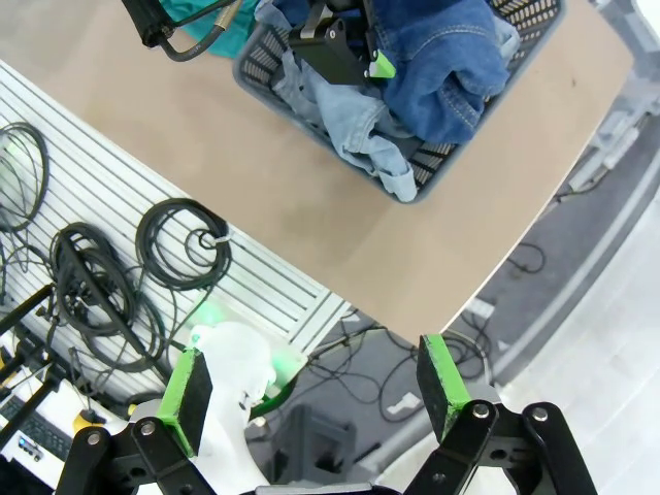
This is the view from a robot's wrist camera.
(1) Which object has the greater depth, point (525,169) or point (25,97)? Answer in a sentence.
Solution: I'd go with point (25,97).
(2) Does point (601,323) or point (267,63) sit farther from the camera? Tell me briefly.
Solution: Looks like point (601,323).
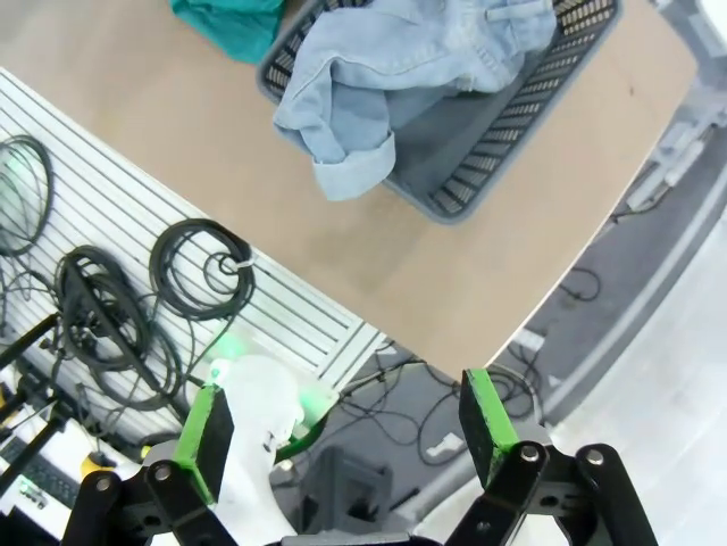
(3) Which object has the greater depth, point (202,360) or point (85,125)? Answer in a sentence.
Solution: I'd go with point (202,360).
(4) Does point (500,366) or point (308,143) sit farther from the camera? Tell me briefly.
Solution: Looks like point (500,366).
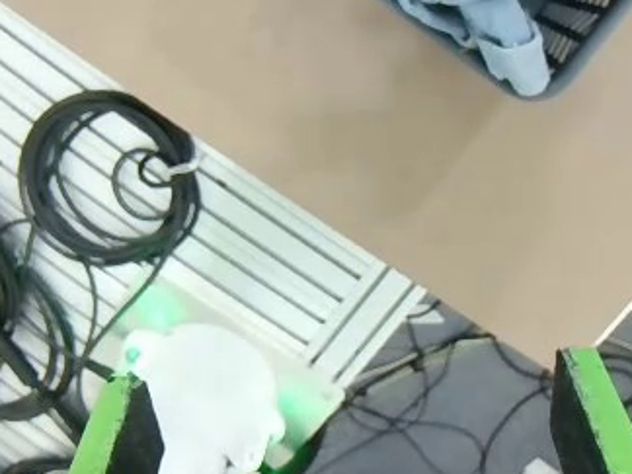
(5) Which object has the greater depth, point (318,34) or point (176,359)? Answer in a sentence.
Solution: I'd go with point (176,359).
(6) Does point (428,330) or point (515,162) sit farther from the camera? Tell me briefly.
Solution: Looks like point (428,330).
